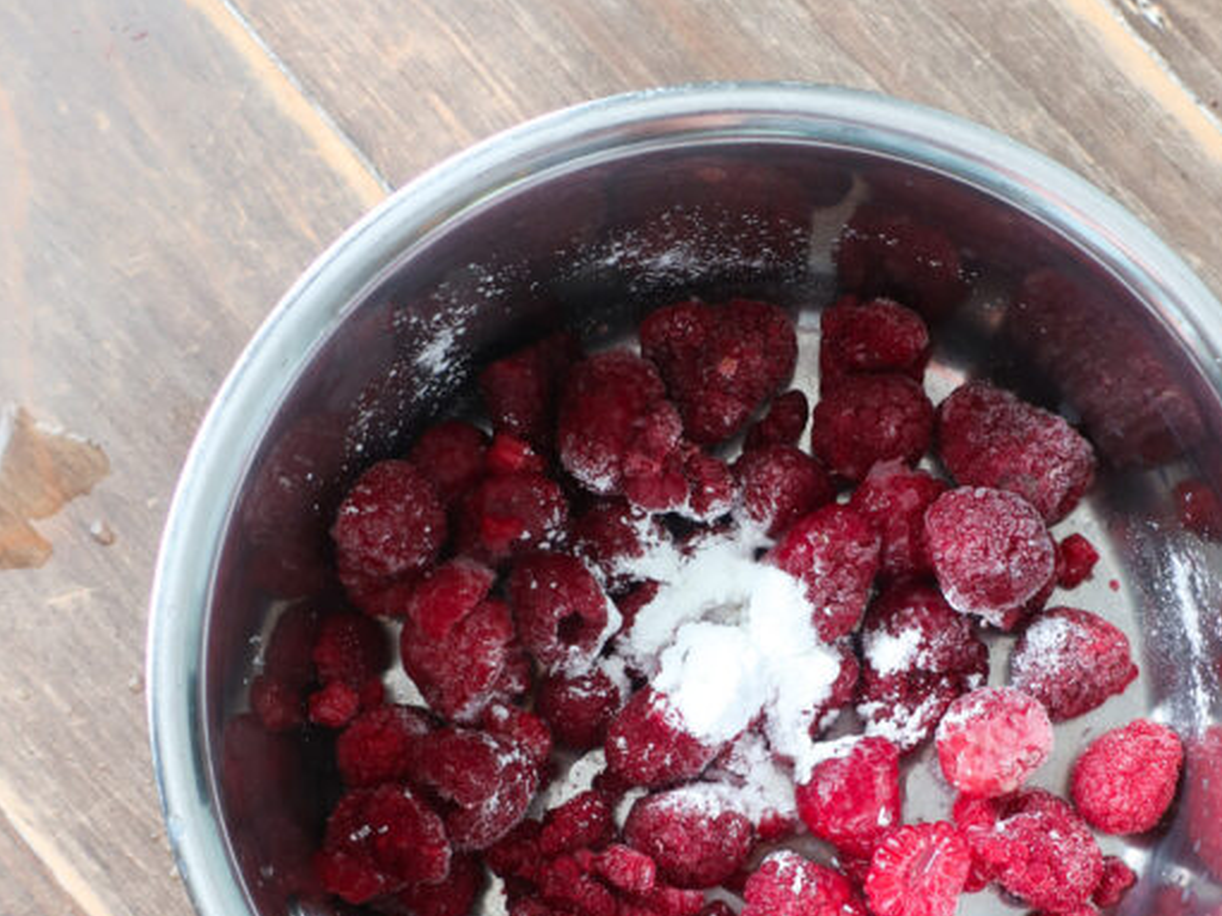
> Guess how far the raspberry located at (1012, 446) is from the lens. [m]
0.305 m.
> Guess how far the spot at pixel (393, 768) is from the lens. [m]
0.299 m.
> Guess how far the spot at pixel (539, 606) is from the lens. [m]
0.303 m.
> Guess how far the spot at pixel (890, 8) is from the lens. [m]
0.330 m.
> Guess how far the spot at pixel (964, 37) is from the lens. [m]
0.330 m.
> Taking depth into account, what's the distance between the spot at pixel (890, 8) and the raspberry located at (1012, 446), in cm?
Close to 7.4 cm.
